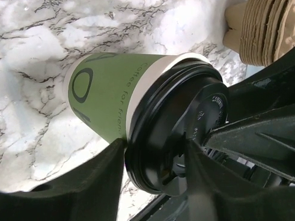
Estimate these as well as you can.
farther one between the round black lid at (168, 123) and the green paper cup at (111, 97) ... the green paper cup
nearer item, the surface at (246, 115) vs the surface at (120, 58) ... the surface at (120, 58)
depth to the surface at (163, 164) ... 13.1 cm
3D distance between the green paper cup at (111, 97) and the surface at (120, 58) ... 3.8 cm
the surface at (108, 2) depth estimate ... 21.2 cm
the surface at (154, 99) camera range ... 12.7 cm
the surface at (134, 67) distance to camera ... 14.9 cm
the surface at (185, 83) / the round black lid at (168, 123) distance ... 2.8 cm
